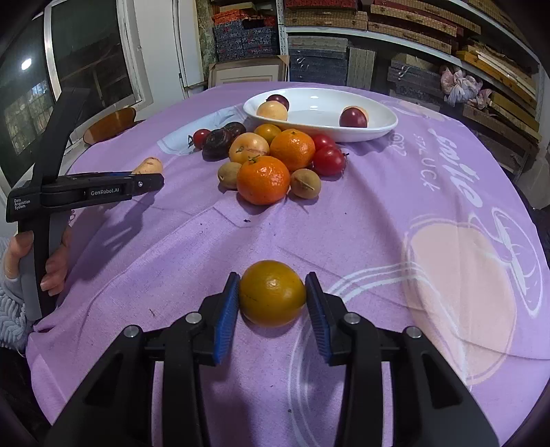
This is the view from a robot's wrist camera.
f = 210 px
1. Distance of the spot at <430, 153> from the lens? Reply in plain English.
The spot at <430, 153> lies at roughly 0.257 m from the camera.
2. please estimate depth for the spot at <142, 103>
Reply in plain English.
Seen from the camera, the spot at <142, 103> lies at a depth of 1.091 m.
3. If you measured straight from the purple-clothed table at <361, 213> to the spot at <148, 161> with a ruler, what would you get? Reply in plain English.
A straight line from the purple-clothed table at <361, 213> to the spot at <148, 161> would be 0.238 m long.
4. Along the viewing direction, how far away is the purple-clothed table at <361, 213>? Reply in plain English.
The distance from the camera to the purple-clothed table at <361, 213> is 0.179 m.
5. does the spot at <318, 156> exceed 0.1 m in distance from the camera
yes
